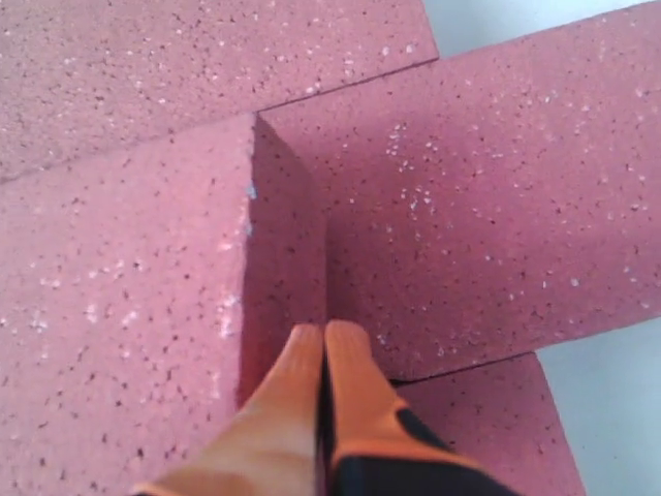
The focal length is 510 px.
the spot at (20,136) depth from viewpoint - 21.7 centimetres.
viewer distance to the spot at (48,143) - 21.5 centimetres.
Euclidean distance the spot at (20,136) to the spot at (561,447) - 24.4 centimetres.
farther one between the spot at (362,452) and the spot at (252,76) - The spot at (252,76).
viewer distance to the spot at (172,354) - 12.0 centimetres.
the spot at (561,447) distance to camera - 18.0 centimetres.
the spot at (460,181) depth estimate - 20.0 centimetres.
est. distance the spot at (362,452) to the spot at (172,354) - 6.6 centimetres.
